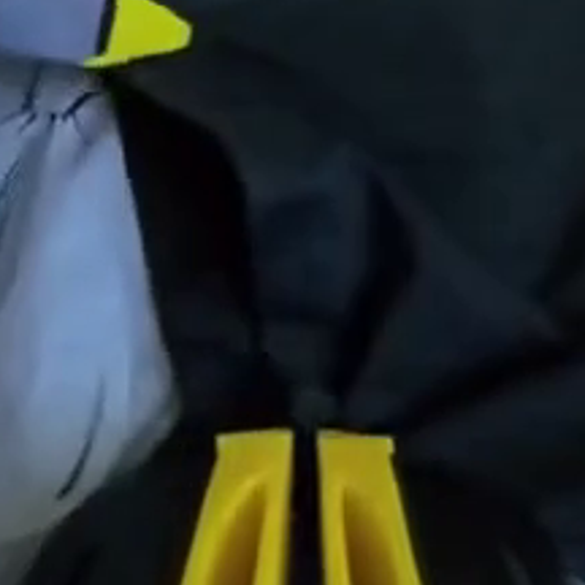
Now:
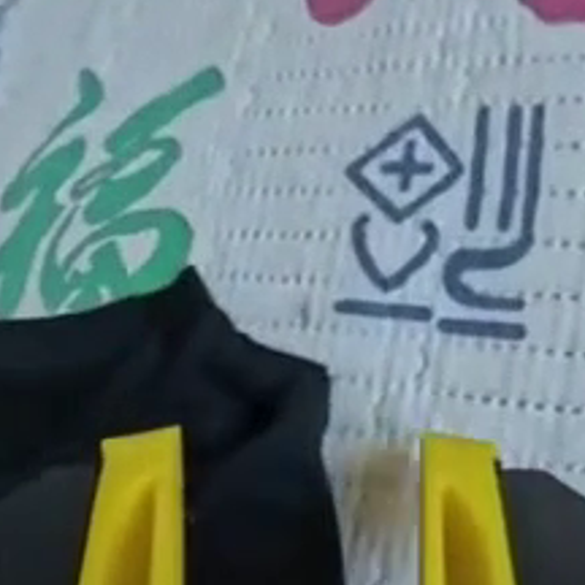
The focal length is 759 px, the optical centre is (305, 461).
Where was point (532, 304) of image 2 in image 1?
out of view
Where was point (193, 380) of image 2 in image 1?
out of view
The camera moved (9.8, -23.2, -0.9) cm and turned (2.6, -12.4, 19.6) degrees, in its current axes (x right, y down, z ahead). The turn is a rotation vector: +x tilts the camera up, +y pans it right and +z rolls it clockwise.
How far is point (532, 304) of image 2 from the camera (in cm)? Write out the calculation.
Same point in image 1: out of view, so can't triangulate
Depth ≈ 16.9 cm
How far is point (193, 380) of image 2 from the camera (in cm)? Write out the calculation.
Same point in image 1: out of view, so can't triangulate
Depth ≈ 19.8 cm
